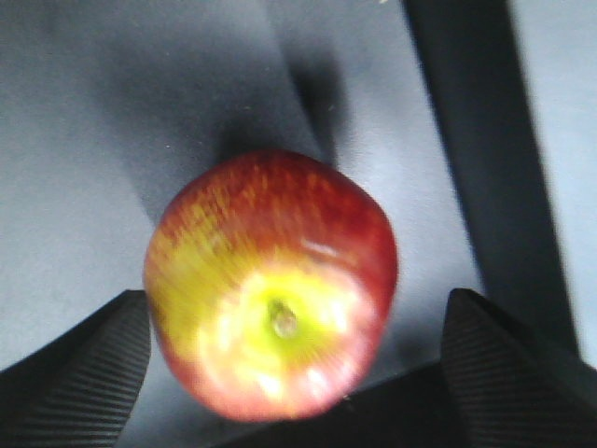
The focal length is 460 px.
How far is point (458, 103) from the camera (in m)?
0.163
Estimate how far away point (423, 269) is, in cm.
20.6
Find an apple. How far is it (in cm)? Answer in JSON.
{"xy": [270, 275], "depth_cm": 11.0}
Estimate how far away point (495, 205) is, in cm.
16.3
